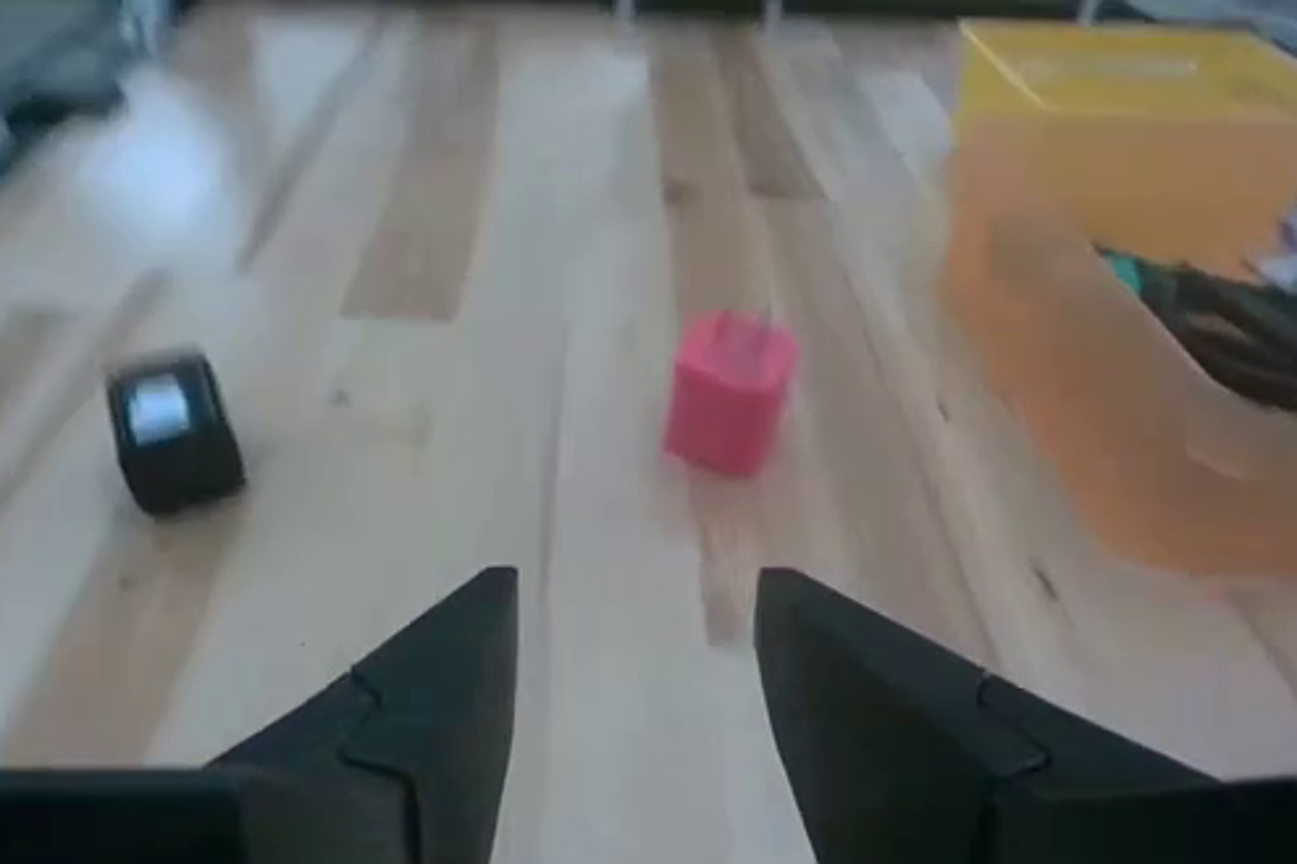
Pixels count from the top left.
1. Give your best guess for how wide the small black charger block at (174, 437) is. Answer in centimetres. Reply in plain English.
About 3.0 centimeters.
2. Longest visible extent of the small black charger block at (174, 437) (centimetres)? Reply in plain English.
My estimate is 4.8 centimeters.
